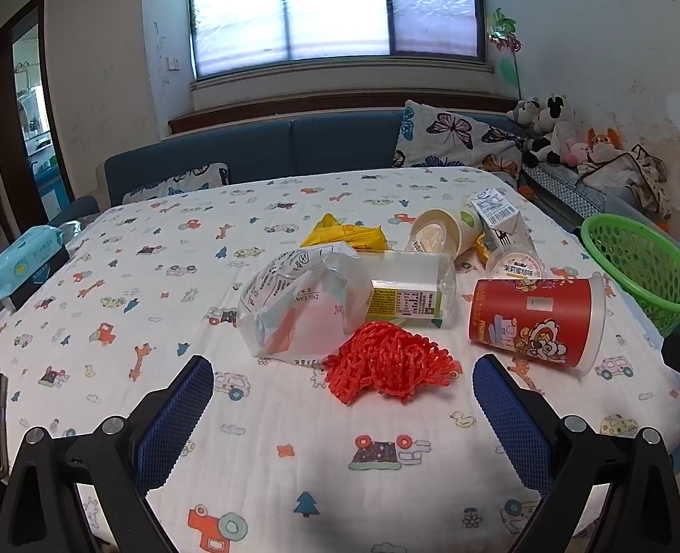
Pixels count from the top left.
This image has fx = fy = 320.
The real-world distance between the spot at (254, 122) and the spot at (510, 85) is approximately 147.4 cm.
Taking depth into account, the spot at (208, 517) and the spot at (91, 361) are 23.1 cm apart.
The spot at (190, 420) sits 8.7 cm from the camera.
